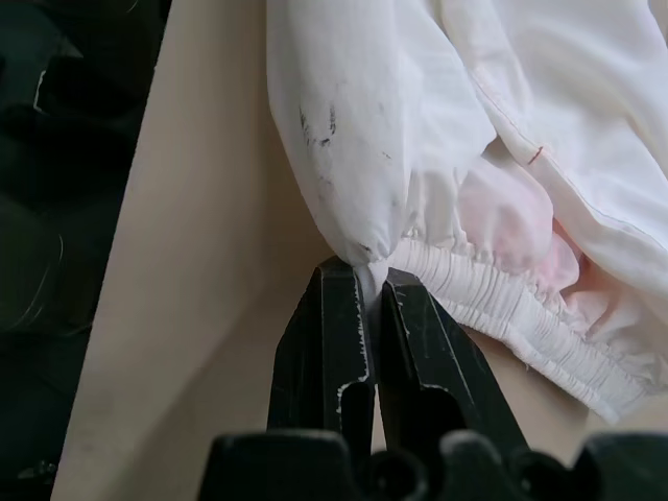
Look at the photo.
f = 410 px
Input: If I'm looking through this camera, how far away is the point at (646, 448)?
Output: Depth: 4.9 cm.
Input: If I'm looking through this camera, how far away is the gathered waistband seen at (501, 312)?
Output: Depth: 12.4 cm.
Input: If I'm looking through this camera, how far away is the point at (195, 132)?
Output: Depth: 11.0 cm.
Input: If I'm looking through this camera, how far away is the point at (346, 16)?
Output: Depth: 7.6 cm.
Input: If I'm looking through this camera, how far away is the point at (248, 277)?
Output: Depth: 11.2 cm.
